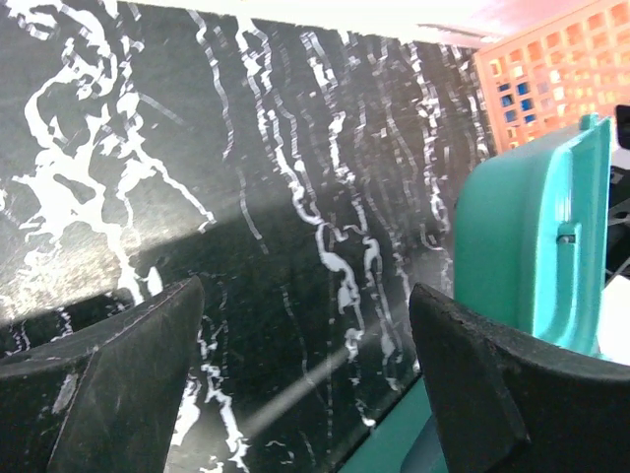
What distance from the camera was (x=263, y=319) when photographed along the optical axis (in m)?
0.23

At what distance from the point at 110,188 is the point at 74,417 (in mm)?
129

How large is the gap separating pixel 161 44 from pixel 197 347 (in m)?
0.16

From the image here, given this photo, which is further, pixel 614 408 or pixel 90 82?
pixel 90 82

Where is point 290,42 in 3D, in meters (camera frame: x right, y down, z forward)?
(-0.012, -0.139, 0.273)

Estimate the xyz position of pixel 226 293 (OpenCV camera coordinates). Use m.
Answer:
(-0.044, 0.030, 0.212)

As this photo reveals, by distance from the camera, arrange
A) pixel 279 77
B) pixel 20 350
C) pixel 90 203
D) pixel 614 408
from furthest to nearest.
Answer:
pixel 279 77, pixel 90 203, pixel 20 350, pixel 614 408

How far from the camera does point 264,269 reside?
0.759ft

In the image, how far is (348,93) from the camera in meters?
0.31

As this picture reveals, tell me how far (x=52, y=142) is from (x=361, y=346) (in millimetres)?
226

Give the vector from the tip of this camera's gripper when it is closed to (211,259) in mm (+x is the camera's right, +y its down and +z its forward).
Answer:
(-50, -8, 59)

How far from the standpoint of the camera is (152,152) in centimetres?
19.2

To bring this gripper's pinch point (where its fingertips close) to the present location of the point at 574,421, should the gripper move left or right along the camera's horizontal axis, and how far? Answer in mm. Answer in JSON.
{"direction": "right", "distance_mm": 41}

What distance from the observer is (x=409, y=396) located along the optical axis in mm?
310

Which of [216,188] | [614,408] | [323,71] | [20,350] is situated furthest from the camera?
[323,71]

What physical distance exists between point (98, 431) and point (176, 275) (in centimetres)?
11.9

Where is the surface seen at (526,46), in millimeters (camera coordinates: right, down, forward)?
(270, -237, 471)

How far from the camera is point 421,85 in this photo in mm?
402

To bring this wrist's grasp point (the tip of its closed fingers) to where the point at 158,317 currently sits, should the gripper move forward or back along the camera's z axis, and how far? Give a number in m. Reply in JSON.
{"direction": "back", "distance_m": 0.041}

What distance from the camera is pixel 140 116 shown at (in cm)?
19.1

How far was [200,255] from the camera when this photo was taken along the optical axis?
204mm

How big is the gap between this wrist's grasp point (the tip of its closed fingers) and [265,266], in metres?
0.09

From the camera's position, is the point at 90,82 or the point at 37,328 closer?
the point at 37,328

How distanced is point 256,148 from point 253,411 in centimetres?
15.4

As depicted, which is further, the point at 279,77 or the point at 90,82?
the point at 279,77

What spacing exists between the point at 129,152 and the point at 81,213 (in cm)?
3.8

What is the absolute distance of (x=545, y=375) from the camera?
6.2 centimetres
